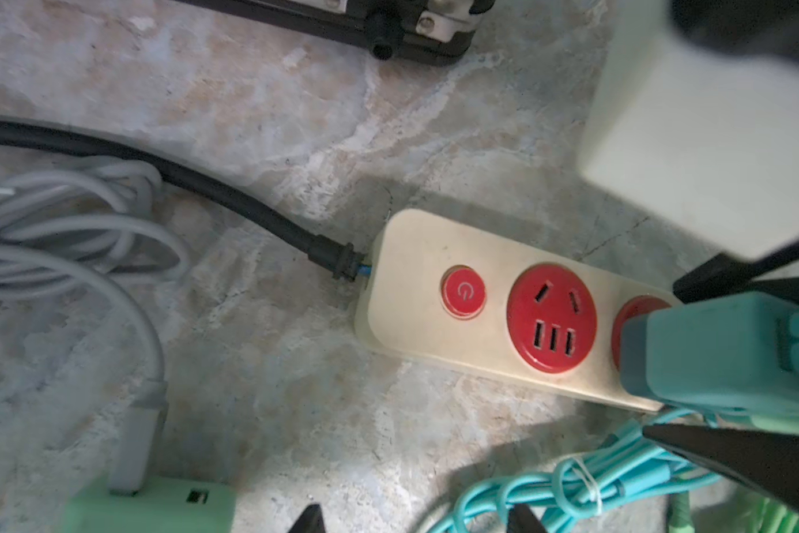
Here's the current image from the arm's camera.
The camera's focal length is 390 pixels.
Would lining up on the teal plug at <708, 357> mean heading right? (yes/no)
Answer: yes
how far up or down should you move the gripper, in its own frame, to line up on the teal plug at <708, 357>? No need to be exact. Tell me briefly.
Answer: 1 in up.
Looking down the gripper's axis, how far ahead of the tips is the teal plug at <708, 357>? No need to be exact. Tell me briefly.
Answer: Approx. 1 in.
